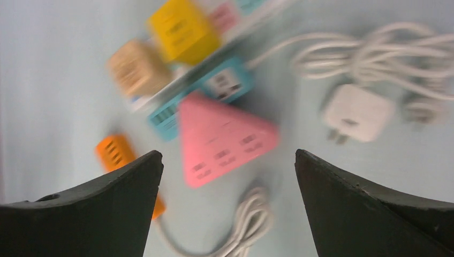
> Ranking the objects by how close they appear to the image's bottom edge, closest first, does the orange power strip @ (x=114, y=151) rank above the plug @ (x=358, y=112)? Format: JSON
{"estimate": "yes"}
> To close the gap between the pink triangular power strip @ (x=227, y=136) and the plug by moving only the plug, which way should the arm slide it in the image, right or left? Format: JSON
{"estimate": "left"}
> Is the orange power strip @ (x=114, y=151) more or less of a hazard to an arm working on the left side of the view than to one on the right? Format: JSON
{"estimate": "more"}
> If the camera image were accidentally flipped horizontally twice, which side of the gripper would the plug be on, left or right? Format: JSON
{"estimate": "right"}
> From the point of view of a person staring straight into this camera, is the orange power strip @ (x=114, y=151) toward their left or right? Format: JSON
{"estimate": "right"}
